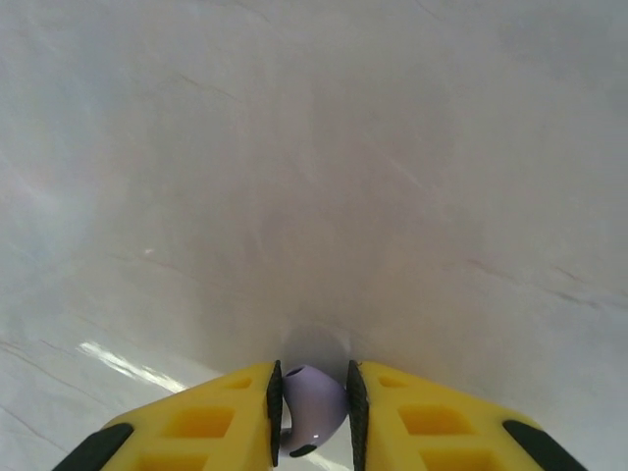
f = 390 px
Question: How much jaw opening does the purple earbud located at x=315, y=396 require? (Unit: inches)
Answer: roughly 0.5 inches

